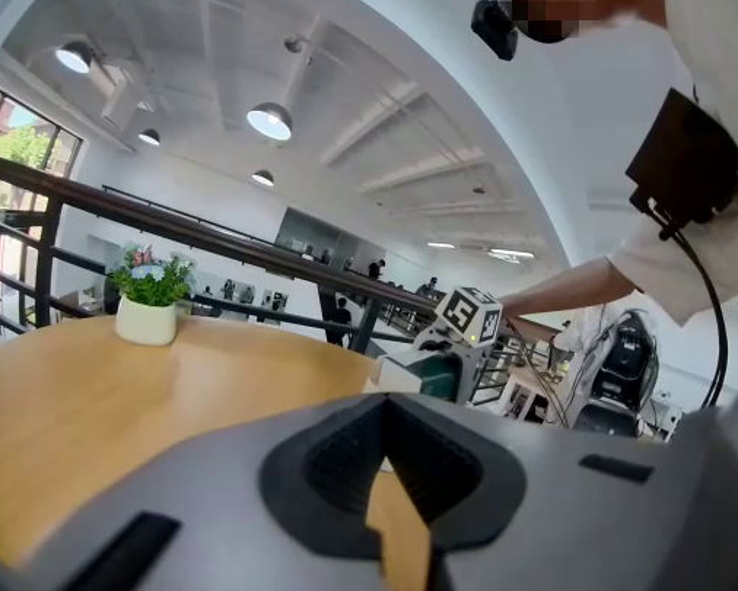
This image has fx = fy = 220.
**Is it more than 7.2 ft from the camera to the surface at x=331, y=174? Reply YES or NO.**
YES

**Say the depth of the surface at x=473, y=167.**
9.3 ft

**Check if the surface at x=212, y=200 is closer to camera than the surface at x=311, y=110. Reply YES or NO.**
NO

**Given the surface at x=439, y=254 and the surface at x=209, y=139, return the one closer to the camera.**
the surface at x=209, y=139

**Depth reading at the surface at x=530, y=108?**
3.6 ft

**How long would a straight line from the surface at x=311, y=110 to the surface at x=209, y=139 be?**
8.5 ft

